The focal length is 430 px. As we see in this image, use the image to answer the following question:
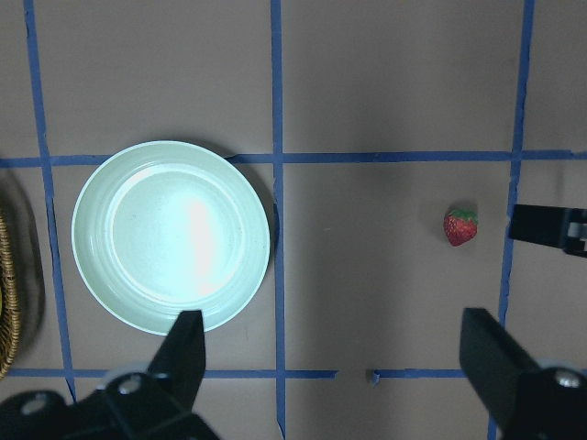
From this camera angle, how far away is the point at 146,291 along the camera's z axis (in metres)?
0.450

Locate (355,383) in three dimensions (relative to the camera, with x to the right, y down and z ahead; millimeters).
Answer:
(60, 183, 474)

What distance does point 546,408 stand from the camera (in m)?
0.089

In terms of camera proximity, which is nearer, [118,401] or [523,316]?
[118,401]

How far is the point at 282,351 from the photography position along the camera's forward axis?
0.469m

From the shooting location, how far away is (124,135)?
0.428 metres

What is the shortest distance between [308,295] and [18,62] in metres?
0.370

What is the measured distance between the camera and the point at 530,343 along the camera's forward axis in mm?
462

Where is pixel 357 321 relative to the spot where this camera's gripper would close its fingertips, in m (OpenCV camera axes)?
(0.049, 0.072, 0.301)

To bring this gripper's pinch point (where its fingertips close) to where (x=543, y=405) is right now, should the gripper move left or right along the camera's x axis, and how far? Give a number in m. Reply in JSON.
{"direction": "right", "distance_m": 0.039}

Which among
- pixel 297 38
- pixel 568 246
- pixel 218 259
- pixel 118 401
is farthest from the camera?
pixel 218 259

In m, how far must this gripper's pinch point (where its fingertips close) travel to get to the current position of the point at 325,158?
0.287

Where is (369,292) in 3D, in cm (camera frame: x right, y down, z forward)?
(7.2, 7.9, 45.4)

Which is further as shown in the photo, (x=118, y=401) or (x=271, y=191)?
(x=271, y=191)

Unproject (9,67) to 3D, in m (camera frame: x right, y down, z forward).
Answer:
(-0.285, -0.148, 0.418)

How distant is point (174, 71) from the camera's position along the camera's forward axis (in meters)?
0.416

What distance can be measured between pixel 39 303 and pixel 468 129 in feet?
1.587

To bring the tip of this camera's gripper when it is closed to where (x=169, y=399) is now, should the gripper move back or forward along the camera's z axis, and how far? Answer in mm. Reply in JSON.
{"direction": "back", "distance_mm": 62}

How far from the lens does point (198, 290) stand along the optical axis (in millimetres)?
450

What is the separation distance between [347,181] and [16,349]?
379 millimetres

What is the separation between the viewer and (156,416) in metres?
0.084

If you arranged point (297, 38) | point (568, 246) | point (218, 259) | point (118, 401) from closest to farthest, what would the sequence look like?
1. point (118, 401)
2. point (568, 246)
3. point (297, 38)
4. point (218, 259)

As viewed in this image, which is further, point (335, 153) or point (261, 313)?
point (261, 313)

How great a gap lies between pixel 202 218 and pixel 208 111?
0.351ft

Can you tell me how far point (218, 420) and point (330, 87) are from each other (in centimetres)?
38.3

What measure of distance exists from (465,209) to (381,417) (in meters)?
0.250

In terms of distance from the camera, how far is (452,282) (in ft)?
1.478
